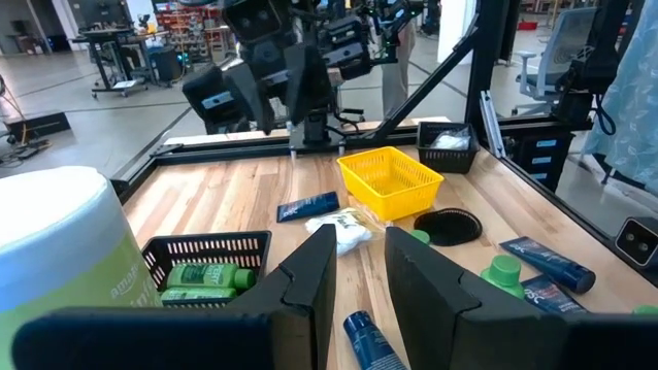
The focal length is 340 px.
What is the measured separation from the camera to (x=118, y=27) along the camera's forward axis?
14.630 feet

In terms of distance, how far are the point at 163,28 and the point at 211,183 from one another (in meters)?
4.888

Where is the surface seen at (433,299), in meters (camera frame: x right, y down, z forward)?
(0.021, 0.023, 0.067)

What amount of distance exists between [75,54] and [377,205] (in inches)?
256.54

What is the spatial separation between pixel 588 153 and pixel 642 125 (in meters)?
0.696

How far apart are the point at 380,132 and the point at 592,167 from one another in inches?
112.27

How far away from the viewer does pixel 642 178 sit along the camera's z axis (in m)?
2.247

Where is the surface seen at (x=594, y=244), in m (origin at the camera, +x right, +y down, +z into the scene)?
(0.373, 0.084, 0.461)

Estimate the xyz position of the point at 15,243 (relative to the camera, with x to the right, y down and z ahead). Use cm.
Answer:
(-15.5, 2.9, 16.5)

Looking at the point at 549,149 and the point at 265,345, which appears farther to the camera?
the point at 549,149

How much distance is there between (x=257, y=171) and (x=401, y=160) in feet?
1.052

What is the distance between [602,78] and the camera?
29.18 inches

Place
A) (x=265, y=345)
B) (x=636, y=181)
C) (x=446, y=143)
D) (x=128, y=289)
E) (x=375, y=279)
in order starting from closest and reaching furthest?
(x=265, y=345)
(x=128, y=289)
(x=375, y=279)
(x=446, y=143)
(x=636, y=181)

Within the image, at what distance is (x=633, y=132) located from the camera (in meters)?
2.321

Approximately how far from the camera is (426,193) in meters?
0.536

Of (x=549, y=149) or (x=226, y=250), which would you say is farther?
(x=549, y=149)

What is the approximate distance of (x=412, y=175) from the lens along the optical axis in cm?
60.6

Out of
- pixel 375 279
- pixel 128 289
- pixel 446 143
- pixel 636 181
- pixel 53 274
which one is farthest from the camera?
pixel 636 181

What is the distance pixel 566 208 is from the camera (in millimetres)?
539

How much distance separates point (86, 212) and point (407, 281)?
192mm

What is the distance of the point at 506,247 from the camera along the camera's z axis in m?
0.460

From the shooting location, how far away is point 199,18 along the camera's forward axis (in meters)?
4.623

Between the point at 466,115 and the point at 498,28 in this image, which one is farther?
the point at 466,115
